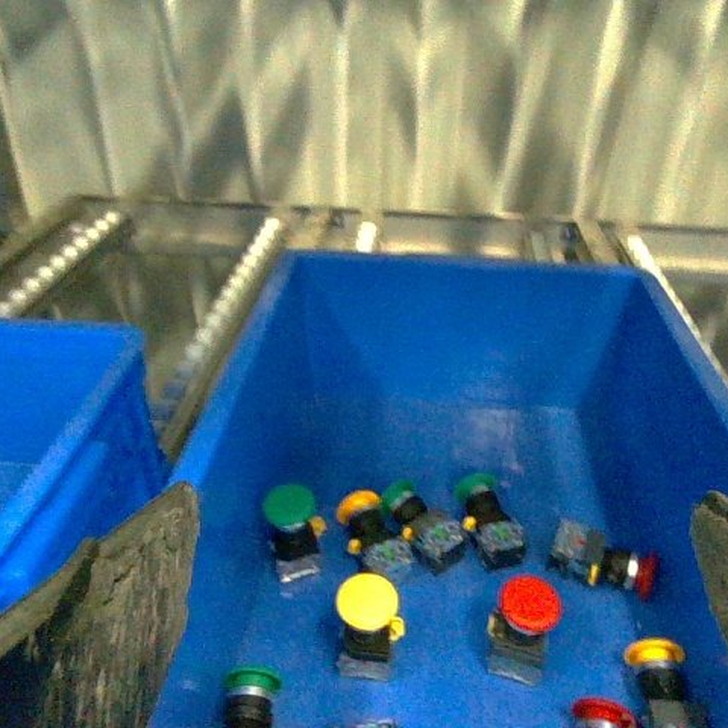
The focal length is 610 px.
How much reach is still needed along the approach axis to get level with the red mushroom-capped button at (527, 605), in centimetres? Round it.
19 centimetres ahead.
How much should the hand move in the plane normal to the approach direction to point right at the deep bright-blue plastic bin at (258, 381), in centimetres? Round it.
To center the deep bright-blue plastic bin at (258, 381) on the tool axis, the gripper moves 11 centimetres to the left and 17 centimetres down.
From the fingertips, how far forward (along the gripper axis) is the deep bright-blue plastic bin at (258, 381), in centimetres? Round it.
Around 32 centimetres forward.
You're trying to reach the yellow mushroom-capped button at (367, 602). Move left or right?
For the yellow mushroom-capped button at (367, 602), it's left.
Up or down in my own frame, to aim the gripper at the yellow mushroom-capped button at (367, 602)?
For pointing at the yellow mushroom-capped button at (367, 602), the required vertical shift in the gripper's frame is down.
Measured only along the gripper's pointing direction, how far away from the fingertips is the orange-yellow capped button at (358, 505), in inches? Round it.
Close to 12 inches.
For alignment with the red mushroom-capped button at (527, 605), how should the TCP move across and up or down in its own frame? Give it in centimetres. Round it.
To line the gripper up with the red mushroom-capped button at (527, 605) in its own frame, it should move 9 centimetres to the right and 27 centimetres down.
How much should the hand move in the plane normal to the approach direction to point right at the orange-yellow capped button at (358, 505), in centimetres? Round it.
Aligning the claw with the orange-yellow capped button at (358, 505) in the end effector's frame takes 3 centimetres to the left and 29 centimetres down.
